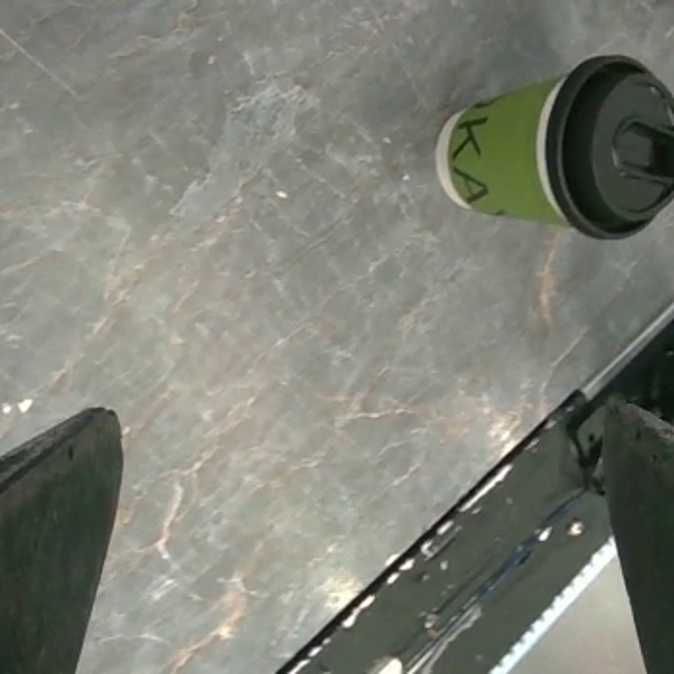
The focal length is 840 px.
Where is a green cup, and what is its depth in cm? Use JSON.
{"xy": [562, 155], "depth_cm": 39.6}
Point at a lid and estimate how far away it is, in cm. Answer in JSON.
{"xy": [624, 140], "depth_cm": 39.8}
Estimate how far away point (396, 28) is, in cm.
46.5
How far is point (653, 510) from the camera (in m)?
0.120
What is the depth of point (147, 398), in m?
0.411
